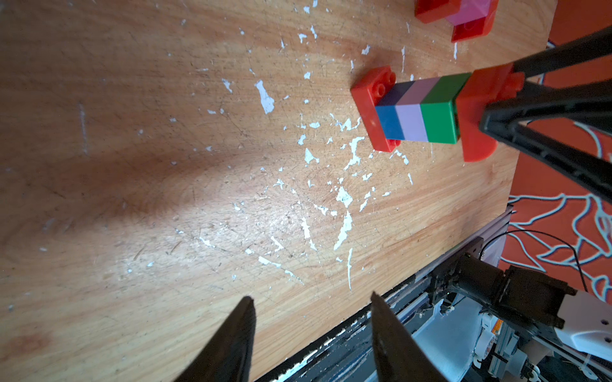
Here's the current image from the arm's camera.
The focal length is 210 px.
For a straight-on approach to the lilac brick located at (409, 104), shift the end effector 7.2 cm to the right and 6.7 cm up.
Measured along the approach axis, the fingertips are short of the lilac brick located at (409, 104) by 10.0 cm.
